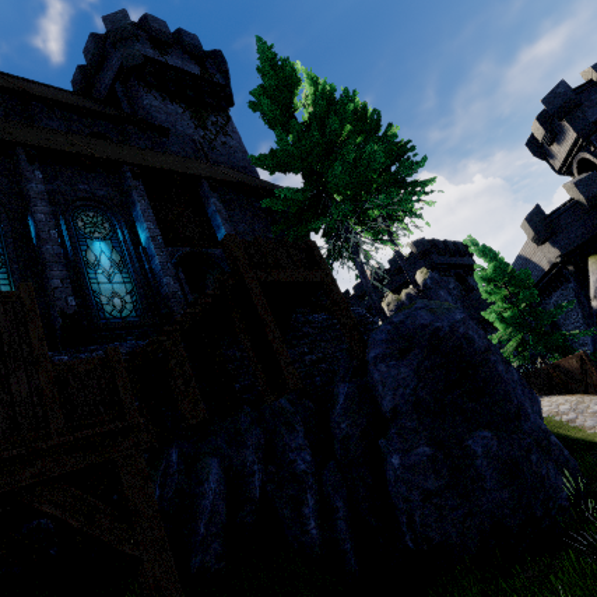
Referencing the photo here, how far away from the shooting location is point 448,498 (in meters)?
10.8

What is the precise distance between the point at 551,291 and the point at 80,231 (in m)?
33.3

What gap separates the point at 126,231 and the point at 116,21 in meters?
16.8

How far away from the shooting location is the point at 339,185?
14585mm

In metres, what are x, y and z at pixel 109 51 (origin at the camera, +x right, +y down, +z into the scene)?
(-10.34, -13.52, 23.75)

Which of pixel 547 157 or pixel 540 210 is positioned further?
pixel 547 157

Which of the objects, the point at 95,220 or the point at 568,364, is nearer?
the point at 95,220

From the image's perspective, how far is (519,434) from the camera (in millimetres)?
11657

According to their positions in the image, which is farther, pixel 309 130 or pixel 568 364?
pixel 568 364

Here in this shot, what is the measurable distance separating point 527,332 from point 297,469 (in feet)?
69.8

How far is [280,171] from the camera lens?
17.0 m

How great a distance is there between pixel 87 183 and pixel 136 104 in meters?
12.2

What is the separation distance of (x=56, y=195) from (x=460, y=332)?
11522 mm

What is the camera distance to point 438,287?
18.4 metres

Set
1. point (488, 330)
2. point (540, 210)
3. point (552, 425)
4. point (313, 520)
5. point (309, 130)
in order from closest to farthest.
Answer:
point (313, 520) → point (309, 130) → point (552, 425) → point (540, 210) → point (488, 330)

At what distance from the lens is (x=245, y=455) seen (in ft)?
30.3

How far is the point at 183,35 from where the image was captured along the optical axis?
2592 centimetres

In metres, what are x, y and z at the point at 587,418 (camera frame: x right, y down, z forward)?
(10.96, 4.55, 17.60)

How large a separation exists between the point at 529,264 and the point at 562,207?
7.20m

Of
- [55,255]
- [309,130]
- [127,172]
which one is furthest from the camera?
[309,130]

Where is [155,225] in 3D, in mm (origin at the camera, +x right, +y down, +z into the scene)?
(-4340, -2210, 13331)

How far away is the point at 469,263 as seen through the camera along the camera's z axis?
48917mm

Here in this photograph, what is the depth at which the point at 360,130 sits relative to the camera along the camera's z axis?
69.5 feet
